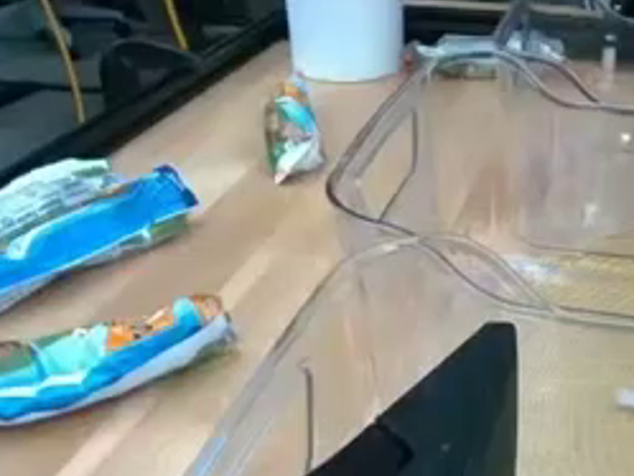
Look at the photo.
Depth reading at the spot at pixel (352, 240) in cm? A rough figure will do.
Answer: 24 cm
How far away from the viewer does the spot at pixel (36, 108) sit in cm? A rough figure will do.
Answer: 332 cm
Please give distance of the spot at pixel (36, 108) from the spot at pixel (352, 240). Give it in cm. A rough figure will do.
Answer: 329 cm
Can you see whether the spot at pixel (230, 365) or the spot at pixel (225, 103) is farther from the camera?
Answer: the spot at pixel (225, 103)
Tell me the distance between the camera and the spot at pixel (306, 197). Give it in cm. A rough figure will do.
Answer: 50 cm
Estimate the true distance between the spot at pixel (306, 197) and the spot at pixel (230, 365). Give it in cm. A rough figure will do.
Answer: 16 cm
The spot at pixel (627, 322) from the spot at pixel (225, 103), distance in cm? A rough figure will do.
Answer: 48 cm
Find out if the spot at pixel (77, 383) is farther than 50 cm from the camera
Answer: no
